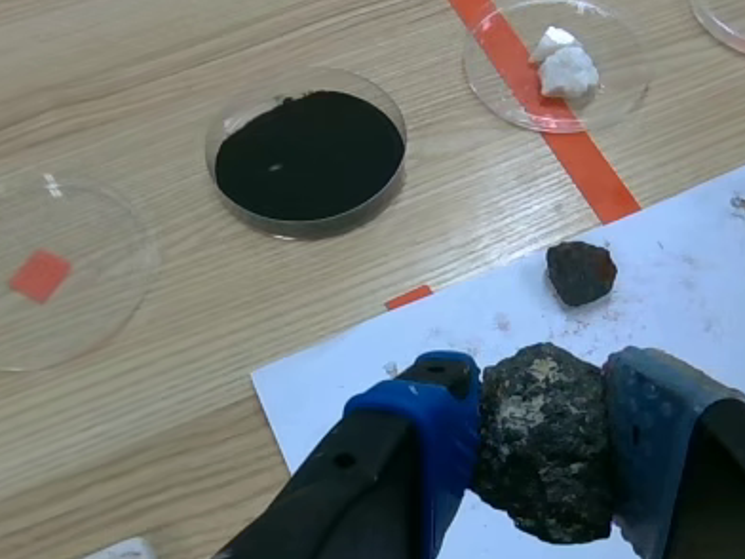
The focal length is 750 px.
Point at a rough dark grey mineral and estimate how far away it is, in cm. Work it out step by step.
Position in the image: (544, 472)
Endpoints: (543, 345), (543, 539)
Apparent span = 539 - 345 = 194 px
Actual span: about 3.8 cm
Distance = focal length * actual span / apparent span = 750 * 3.8 / 194 = 14.7 cm
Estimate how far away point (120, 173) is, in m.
0.322
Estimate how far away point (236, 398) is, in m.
0.280
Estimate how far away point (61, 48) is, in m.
0.352
